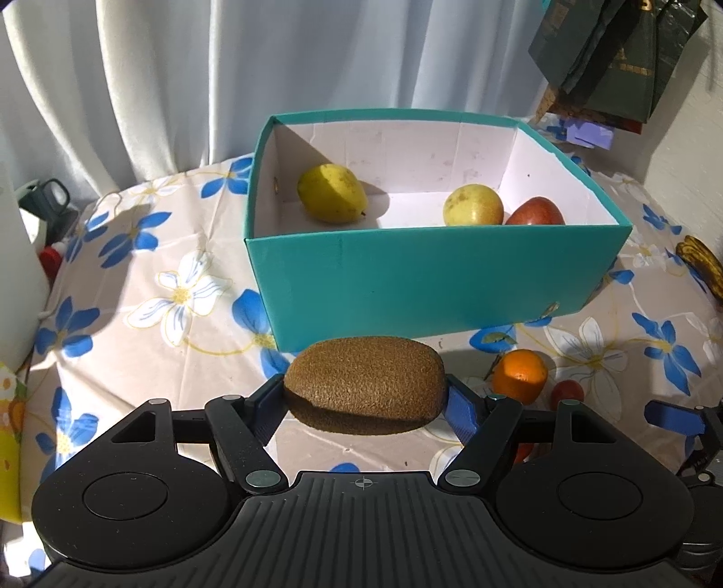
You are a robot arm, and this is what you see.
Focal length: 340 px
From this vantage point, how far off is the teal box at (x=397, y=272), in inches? It's 7.8 inches away.
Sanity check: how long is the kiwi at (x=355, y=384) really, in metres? My estimate is 0.063 metres.
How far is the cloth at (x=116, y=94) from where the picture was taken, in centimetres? Looks like 29.2 centimetres.
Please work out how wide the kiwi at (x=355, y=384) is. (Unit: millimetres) Best guess: 40 millimetres.
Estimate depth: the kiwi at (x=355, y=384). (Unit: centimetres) Somewhere near 12.3 centimetres.
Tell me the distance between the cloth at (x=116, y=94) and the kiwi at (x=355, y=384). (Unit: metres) Best guess: 0.468 metres.
